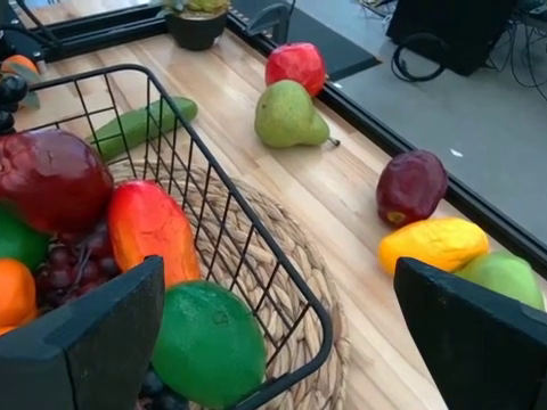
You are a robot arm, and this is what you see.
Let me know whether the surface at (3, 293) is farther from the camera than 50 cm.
nope
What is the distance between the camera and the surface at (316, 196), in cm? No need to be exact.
About 43 cm from the camera.
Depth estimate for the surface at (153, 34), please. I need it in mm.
I'd say 602 mm.
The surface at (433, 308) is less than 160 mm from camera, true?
yep
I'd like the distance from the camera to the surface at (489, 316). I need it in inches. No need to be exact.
3 in, roughly.
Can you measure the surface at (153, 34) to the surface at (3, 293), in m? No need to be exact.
Approximately 0.51 m.
